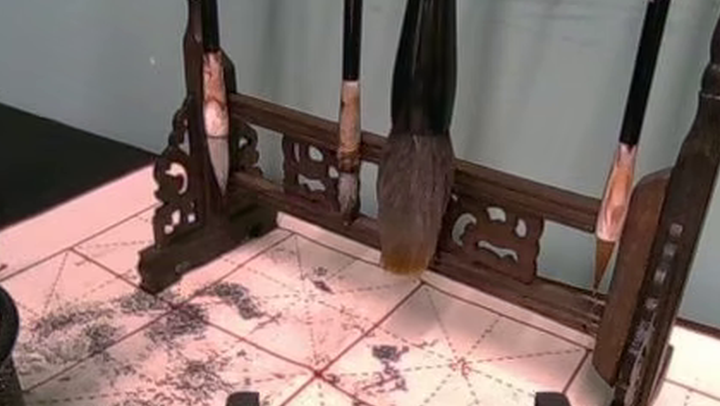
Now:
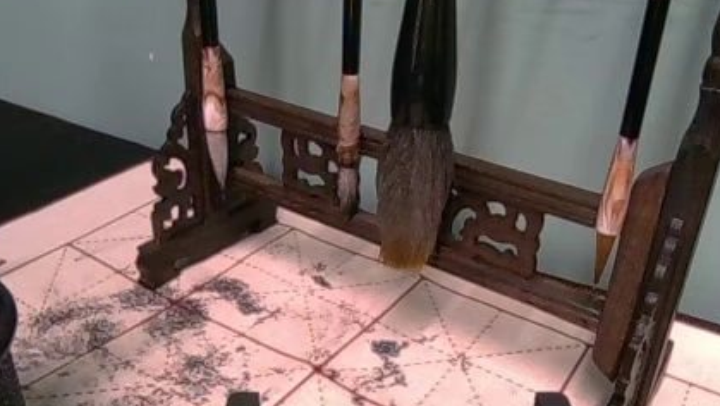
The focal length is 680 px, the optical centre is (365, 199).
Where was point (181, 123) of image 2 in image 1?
[182, 128]
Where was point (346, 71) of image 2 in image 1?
[346, 77]
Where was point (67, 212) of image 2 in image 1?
[69, 216]
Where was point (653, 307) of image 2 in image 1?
[653, 312]
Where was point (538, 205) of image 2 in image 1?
[538, 211]
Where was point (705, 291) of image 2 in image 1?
[704, 295]
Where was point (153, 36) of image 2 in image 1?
[155, 41]
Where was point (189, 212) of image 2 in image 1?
[190, 217]
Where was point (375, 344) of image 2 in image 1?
[376, 349]
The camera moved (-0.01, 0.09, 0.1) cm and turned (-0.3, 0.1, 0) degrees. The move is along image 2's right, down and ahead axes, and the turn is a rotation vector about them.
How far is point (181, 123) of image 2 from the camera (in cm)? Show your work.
Match in image 1: (182, 128)
Lens distortion: small
With the camera's turn undone = (182, 128) rotated by (0.3, -0.1, 0) degrees = (181, 124)
Disparity in y = 124 - 123 = 1 px, too small to triangulate
Estimated depth ≈ 36.0 cm
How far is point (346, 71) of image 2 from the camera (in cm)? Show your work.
Match in image 1: (346, 77)
Lens distortion: small
With the camera's turn undone = (346, 77) rotated by (0.3, -0.1, 0) degrees = (345, 73)
Disparity in y = 73 - 71 = 2 px, too small to triangulate
Estimated depth ≈ 28.8 cm
